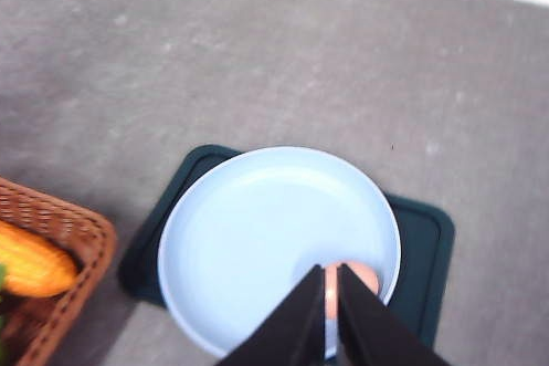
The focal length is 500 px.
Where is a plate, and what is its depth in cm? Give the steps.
Location: (273, 212)
Edges: (161, 278), (388, 204)
Apparent span = √((388 - 161)² + (278 - 204)²) = 239 px
Physical span ≈ 19.7 cm
Distance from the camera = focal length · physical span / apparent span = 500 · 19.7 / 239 = 41.2 cm
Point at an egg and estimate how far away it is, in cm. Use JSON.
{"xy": [333, 295], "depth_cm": 10.6}
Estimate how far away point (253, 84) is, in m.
0.56
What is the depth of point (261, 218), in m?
0.45
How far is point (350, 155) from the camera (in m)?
0.51
